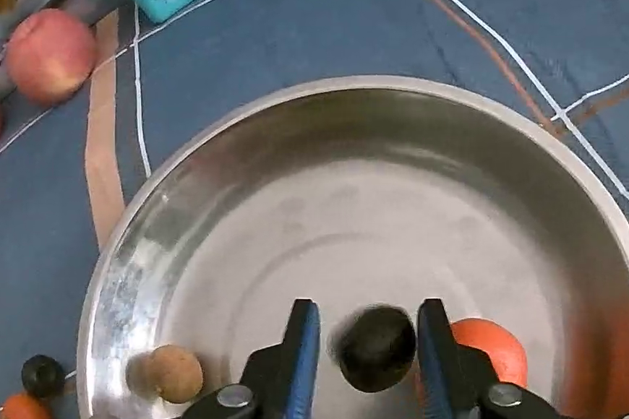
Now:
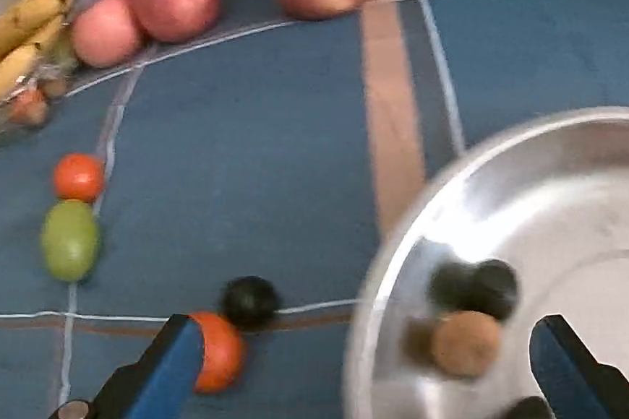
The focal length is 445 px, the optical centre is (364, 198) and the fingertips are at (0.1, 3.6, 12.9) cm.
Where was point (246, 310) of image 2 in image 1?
[36, 385]
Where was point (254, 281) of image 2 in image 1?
[35, 360]
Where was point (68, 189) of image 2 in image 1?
out of view
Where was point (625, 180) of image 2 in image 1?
[310, 163]
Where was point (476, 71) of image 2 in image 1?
[165, 107]
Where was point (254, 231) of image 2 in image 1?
[42, 314]
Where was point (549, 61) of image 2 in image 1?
[233, 65]
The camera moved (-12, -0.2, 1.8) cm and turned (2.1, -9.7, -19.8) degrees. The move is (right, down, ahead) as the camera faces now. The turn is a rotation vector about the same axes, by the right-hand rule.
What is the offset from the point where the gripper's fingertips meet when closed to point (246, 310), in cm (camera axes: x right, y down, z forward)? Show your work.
In image 1: (36, 385)
Lens distortion: too large to triangulate
Depth ≈ 18.7 cm
Right of the camera ≈ -5.2 cm
Down from the camera ≈ 5.0 cm
From the fingertips = (right, down, depth) − fingertips = (-5.2, 5.0, 18.7) − (0.1, 3.6, 12.9) = (-5.3, 1.4, 5.8) cm
Would the fingertips close on that exact spot? no
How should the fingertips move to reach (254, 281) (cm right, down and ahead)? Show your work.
In image 1: (35, 360)
Lens distortion: too large to triangulate
Depth ≈ 19.5 cm
Right of the camera ≈ -5.0 cm
Down from the camera ≈ 3.8 cm
From the fingertips = (right, down, depth) − fingertips = (-5.0, 3.8, 19.5) − (0.1, 3.6, 12.9) = (-5.1, 0.2, 6.6) cm
Would the fingertips close on that exact spot? no
